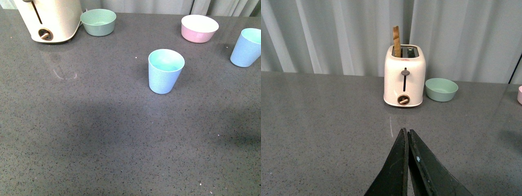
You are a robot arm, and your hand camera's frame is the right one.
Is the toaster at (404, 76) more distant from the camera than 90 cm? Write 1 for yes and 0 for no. 0
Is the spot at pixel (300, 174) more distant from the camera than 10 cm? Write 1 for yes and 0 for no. 1
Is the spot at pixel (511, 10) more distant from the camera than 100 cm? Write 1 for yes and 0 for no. 0
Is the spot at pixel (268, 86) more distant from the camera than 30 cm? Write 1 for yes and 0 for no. 1
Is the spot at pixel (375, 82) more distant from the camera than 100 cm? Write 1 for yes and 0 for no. 0
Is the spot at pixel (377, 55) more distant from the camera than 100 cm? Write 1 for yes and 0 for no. 0
